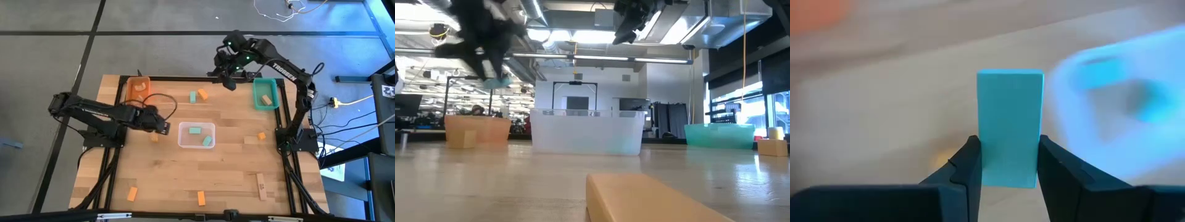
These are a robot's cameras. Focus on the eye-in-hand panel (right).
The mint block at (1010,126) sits 20 millimeters from the gripper's fingertips.
